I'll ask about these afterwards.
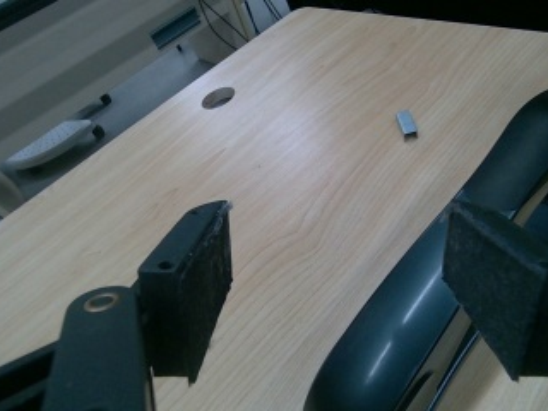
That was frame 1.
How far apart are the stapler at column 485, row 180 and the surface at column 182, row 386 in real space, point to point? About 0.232 meters, straight-line.
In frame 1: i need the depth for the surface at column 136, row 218 Somewhere near 0.398 meters.
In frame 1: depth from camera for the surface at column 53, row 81 Estimated at 1.285 meters.
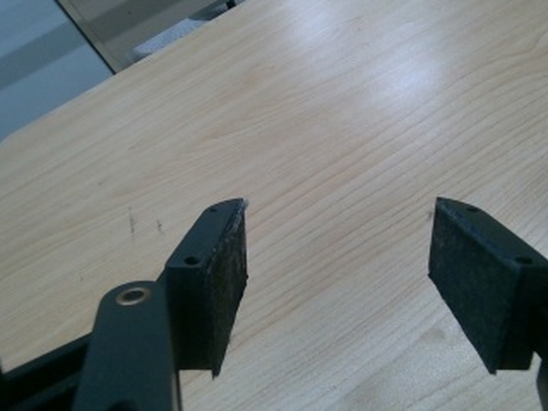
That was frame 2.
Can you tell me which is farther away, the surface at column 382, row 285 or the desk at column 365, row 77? The desk at column 365, row 77 is the farther one.
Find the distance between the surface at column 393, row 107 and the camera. Close to 0.257 meters.
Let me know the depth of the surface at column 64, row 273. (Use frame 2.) Around 0.274 meters.
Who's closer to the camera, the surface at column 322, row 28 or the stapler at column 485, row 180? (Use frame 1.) The stapler at column 485, row 180 is the nearer one.
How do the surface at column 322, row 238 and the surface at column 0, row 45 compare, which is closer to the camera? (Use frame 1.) The closer one is the surface at column 322, row 238.
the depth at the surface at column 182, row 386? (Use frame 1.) Roughly 0.260 meters.
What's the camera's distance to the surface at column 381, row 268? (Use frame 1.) I'd say 0.267 meters.
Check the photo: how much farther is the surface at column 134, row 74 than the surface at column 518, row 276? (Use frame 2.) by 0.392 meters
